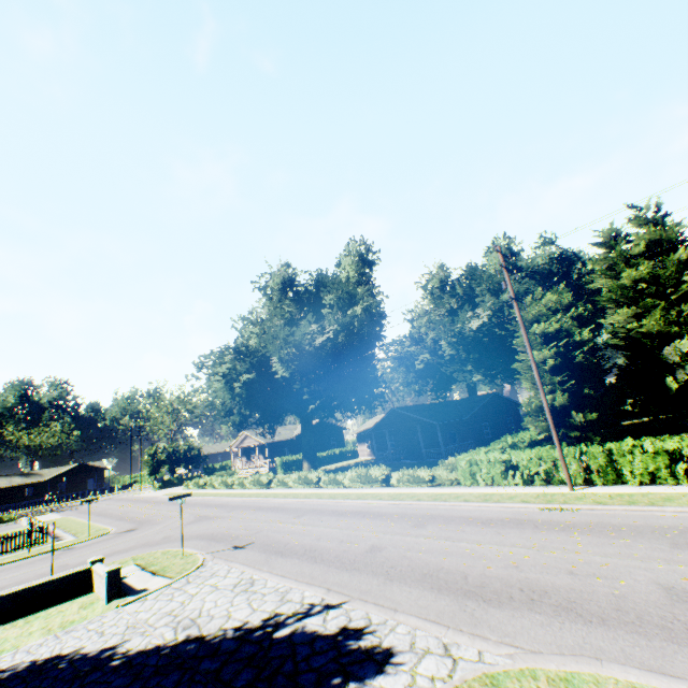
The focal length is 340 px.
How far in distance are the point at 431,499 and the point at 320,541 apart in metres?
6.56

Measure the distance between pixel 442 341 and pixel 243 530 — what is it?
120ft

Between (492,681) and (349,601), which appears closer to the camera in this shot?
(492,681)

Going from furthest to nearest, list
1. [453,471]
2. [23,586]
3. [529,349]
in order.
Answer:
[453,471] > [529,349] > [23,586]

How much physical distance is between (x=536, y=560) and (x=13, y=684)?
12493 millimetres

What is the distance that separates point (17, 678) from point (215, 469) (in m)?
59.2

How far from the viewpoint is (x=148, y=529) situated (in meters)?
22.6

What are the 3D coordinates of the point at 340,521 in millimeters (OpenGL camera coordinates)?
(-180, -8534, -16500)

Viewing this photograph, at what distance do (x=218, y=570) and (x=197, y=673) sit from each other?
6.08 meters

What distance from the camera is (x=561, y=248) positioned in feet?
212

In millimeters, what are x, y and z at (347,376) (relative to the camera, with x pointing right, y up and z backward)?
(345, -3008, -31562)

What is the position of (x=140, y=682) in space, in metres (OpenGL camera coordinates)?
(-4.03, -6.68, -6.80)

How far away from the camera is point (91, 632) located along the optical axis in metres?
9.26

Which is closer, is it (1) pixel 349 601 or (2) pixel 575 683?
(2) pixel 575 683

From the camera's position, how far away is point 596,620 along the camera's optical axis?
20.9 ft

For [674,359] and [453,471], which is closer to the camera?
[453,471]

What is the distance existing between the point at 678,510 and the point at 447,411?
2639 centimetres

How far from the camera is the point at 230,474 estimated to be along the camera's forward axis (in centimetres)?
5081

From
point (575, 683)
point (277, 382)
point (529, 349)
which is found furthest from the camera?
point (277, 382)

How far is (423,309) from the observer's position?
58906mm

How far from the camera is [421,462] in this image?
1341 inches

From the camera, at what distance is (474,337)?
4256 centimetres

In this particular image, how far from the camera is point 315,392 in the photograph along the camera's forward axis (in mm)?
34844
